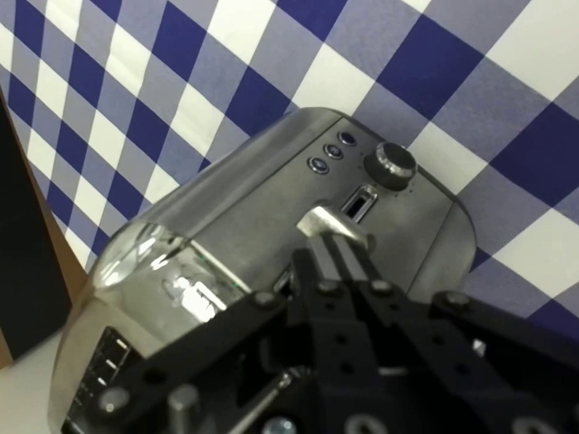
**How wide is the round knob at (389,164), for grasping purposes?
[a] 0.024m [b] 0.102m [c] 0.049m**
[a]

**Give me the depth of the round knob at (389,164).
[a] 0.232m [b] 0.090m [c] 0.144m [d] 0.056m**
[a]

